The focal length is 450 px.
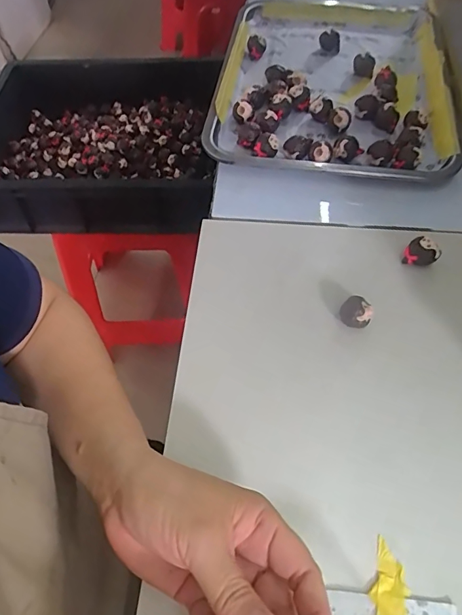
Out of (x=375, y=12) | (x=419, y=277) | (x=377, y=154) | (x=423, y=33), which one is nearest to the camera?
(x=419, y=277)

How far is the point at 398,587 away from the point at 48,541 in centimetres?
20.3

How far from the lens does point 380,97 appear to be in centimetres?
50.8

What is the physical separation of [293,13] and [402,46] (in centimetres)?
17.0

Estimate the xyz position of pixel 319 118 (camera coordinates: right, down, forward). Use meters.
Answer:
(0.099, -0.213, 0.508)

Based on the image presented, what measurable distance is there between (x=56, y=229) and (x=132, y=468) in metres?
0.658

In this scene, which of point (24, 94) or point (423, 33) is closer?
point (423, 33)

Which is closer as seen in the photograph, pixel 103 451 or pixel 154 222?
pixel 103 451

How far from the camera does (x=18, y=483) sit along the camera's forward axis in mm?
230

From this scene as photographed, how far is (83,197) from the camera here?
0.733 meters

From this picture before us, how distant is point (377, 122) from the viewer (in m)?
0.501

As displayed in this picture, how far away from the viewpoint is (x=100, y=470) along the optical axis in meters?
0.252

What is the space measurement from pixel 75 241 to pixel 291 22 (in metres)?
0.548

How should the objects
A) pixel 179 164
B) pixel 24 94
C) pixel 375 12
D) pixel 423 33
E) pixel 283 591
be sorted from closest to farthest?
pixel 283 591
pixel 423 33
pixel 375 12
pixel 179 164
pixel 24 94

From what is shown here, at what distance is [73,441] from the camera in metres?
0.279

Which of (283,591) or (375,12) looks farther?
(375,12)

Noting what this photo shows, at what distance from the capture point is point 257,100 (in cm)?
50.9

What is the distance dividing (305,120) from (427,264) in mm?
229

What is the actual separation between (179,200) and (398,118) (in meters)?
0.344

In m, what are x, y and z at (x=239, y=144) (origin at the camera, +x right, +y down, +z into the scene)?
(0.009, -0.176, 0.483)

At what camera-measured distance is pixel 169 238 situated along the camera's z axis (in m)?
0.842

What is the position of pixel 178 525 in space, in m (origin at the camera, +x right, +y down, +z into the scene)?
(-0.025, 0.104, 0.214)

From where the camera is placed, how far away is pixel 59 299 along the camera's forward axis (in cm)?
36.4
